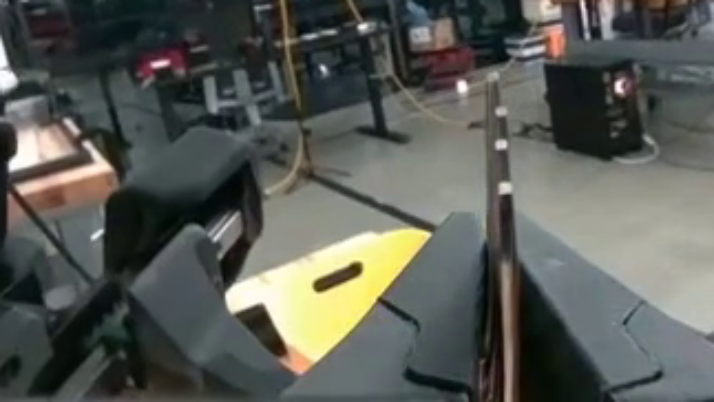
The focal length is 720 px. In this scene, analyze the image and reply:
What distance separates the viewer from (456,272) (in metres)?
0.083

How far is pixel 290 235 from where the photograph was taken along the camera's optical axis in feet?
11.332

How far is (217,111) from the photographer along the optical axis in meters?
4.332

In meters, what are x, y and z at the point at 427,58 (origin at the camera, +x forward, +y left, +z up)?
(5.087, -0.515, 1.033)

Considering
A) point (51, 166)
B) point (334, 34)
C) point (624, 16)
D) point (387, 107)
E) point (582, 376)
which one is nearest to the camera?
point (582, 376)

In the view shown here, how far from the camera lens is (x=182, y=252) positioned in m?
0.189

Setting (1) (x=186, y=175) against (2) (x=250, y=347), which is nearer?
(2) (x=250, y=347)

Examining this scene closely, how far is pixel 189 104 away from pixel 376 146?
3.855ft

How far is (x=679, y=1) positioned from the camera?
3.340 metres

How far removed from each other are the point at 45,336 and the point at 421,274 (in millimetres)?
131

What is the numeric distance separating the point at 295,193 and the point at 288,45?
0.960 m

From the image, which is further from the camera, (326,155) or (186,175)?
(326,155)

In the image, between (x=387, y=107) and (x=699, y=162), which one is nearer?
(x=699, y=162)

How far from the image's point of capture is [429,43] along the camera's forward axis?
5.061 meters

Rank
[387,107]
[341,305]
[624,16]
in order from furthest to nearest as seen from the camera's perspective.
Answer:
[387,107]
[624,16]
[341,305]

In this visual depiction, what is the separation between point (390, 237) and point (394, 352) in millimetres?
553

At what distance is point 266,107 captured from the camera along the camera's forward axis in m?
4.587

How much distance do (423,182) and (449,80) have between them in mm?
1638

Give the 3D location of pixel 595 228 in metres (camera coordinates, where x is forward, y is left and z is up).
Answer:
(2.768, -0.942, -0.108)

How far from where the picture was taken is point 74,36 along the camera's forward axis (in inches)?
167.23

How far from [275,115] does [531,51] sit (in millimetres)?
2015

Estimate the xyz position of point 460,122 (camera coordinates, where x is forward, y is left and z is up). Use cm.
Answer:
(465.7, -68.8, 52.1)

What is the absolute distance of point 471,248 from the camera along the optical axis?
0.091 metres
